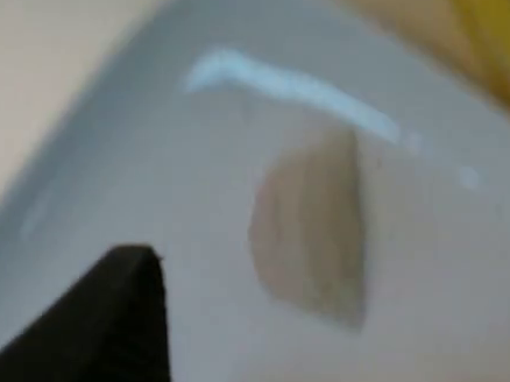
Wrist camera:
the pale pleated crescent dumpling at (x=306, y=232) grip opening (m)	0.032
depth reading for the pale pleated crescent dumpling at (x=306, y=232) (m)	0.288
